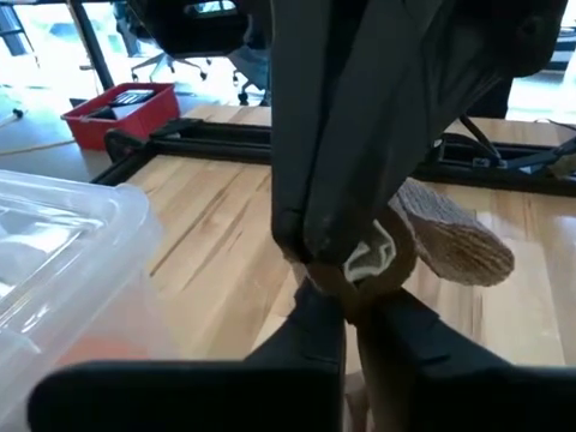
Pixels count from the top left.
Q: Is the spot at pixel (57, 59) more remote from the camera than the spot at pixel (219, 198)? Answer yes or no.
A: yes
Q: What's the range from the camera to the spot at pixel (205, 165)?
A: 53.9 cm
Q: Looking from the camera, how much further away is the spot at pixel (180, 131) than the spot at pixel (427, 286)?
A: 26.6 cm
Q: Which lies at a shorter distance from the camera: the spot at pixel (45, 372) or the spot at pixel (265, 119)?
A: the spot at pixel (45, 372)
